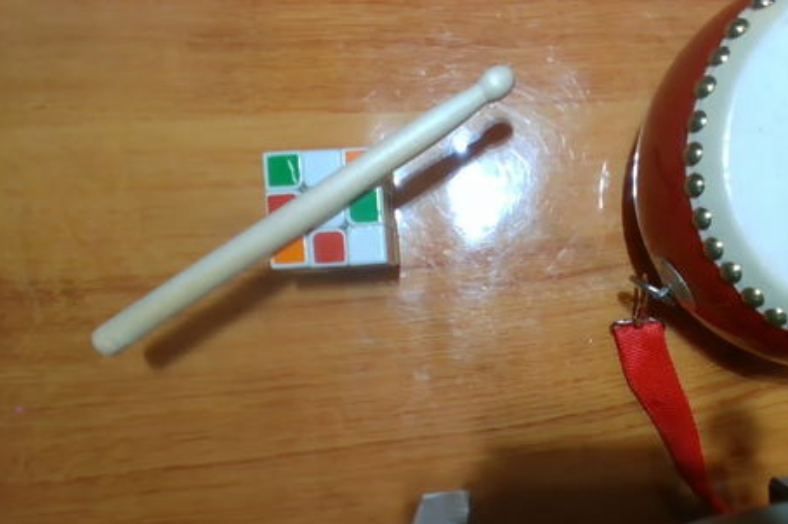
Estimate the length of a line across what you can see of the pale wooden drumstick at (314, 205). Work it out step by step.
Physical size ~ 22.4 cm
Endpoints: (98, 348), (513, 76)
Size in pixels = sqrt((513 - 98)**2 + (348 - 76)**2) = 496 px
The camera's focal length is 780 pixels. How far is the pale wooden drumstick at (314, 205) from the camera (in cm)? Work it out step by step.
Distance from the camera = focal length * physical size / size in pixels = 780 * 22.4 / 496 = 35.2 cm
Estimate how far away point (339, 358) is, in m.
0.428
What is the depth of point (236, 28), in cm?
42.3
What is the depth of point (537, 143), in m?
0.423
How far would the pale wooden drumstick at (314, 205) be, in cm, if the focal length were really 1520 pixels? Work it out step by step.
Distance from the camera = focal length * physical size / size in pixels = 1520 * 22.4 / 496 = 68.6 cm
